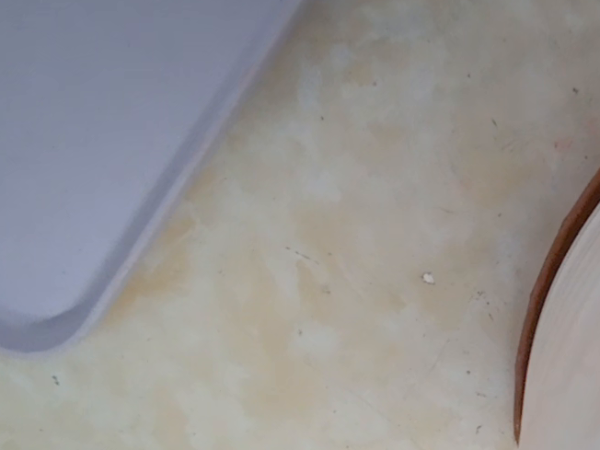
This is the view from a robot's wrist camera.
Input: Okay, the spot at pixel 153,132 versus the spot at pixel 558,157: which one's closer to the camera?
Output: The spot at pixel 558,157
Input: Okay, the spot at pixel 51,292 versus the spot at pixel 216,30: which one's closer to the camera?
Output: The spot at pixel 216,30
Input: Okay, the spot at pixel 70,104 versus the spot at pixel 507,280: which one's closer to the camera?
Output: The spot at pixel 507,280
